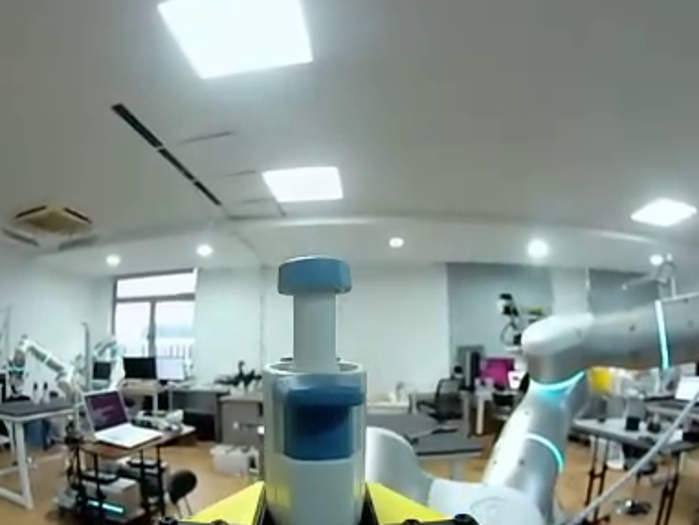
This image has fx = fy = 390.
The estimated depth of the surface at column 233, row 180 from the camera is 313 centimeters.
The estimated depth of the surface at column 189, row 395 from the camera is 483 centimeters.
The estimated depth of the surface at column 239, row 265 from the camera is 546 centimeters.
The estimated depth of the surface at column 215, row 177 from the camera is 301 centimeters.
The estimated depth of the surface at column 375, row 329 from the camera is 532 centimeters.
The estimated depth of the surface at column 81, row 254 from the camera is 416 centimeters.
